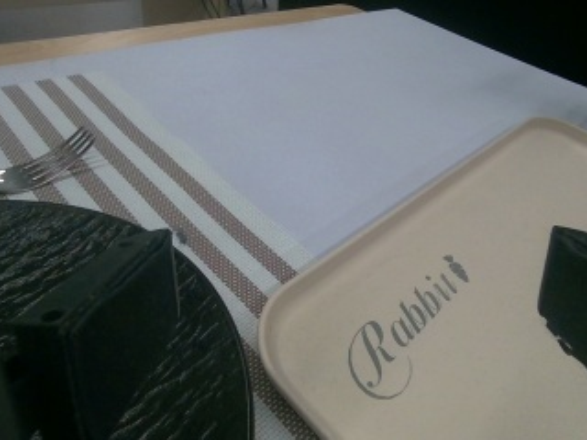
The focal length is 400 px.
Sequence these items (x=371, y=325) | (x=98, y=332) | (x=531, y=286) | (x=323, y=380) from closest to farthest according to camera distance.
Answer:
(x=98, y=332), (x=323, y=380), (x=371, y=325), (x=531, y=286)

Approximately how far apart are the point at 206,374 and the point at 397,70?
0.408 m

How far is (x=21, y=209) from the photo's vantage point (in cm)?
19.0

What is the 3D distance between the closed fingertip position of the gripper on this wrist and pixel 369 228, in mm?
116

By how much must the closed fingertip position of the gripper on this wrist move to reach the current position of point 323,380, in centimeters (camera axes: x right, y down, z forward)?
(-0.3, 6.0, 5.3)

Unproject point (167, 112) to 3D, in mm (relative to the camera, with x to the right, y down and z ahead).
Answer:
(-96, -83, 313)

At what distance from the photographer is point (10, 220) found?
7.33 inches

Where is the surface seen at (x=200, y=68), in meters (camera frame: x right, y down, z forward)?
(-0.087, -0.143, 0.380)

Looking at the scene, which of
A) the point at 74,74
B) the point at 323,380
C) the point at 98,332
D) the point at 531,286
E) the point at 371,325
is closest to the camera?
the point at 98,332

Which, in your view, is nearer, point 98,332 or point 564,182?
point 98,332

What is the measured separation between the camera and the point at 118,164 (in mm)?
258

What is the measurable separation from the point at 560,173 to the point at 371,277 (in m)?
0.226

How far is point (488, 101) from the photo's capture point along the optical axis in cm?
42.1

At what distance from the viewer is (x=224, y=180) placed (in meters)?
0.260

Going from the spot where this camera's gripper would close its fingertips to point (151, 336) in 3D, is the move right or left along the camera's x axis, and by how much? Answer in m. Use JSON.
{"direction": "left", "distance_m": 0.044}

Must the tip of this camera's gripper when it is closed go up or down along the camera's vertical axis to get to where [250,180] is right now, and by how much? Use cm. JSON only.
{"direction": "up", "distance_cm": 3.3}

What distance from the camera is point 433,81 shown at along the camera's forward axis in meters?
0.440

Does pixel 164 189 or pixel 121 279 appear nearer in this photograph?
pixel 121 279

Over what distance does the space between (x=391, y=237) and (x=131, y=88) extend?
244 millimetres

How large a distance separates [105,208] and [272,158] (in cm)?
11.4

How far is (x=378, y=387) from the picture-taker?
167 mm

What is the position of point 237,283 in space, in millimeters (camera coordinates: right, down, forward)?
(-28, 32, 201)

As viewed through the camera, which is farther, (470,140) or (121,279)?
(470,140)

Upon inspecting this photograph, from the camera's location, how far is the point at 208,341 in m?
0.154

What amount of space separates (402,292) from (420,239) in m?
0.046

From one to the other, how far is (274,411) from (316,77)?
13.02 inches

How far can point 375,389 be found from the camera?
166mm
